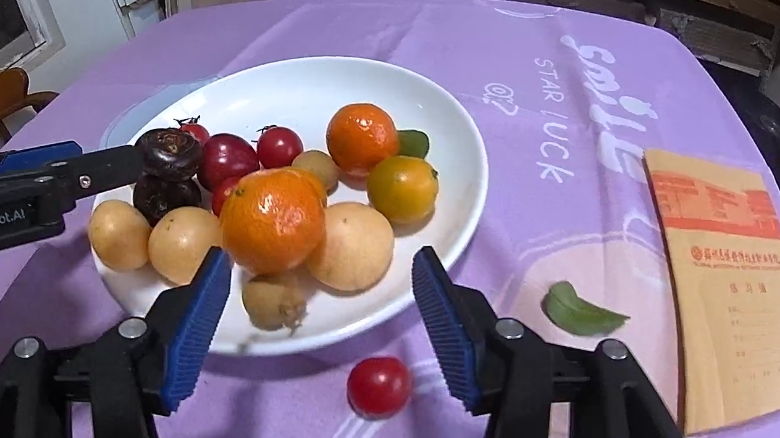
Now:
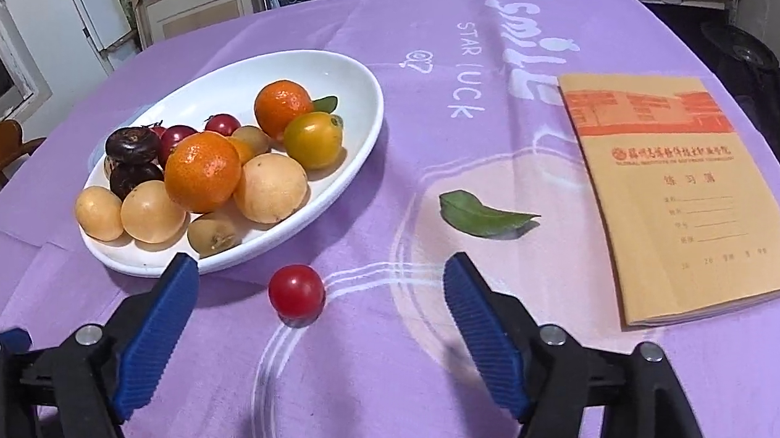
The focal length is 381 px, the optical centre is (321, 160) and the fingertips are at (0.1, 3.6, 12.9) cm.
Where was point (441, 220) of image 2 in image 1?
[540, 312]
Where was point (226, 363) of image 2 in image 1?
out of view
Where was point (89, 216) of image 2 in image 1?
[107, 243]
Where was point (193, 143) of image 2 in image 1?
[268, 187]
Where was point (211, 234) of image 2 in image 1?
[277, 303]
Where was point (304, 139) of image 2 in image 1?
[397, 190]
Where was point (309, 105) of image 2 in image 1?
[396, 140]
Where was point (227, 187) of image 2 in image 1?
[305, 250]
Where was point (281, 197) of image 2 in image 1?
[367, 265]
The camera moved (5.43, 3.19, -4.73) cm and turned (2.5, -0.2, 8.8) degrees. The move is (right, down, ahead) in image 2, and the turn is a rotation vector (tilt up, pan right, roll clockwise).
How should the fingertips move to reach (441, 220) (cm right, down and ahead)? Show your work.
In image 1: (540, 312)
Lens distortion: too large to triangulate
Depth by eye ~ 20.2 cm
Right of the camera ~ 6.7 cm
Down from the camera ~ 3.3 cm
Offset = (right, down, depth) - fingertips = (6.7, 3.3, 20.2) - (0.1, 3.6, 12.9) = (6.6, -0.3, 7.3) cm
Between the fingers? no
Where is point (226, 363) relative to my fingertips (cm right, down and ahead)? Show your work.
In image 1: out of view, so can't triangulate
Depth by eye ~ 17.4 cm
Right of the camera ~ -4.9 cm
Down from the camera ~ 10.6 cm
Offset = (right, down, depth) - fingertips = (-4.9, 10.6, 17.4) - (0.1, 3.6, 12.9) = (-5.0, 7.0, 4.5) cm
Between the fingers? no
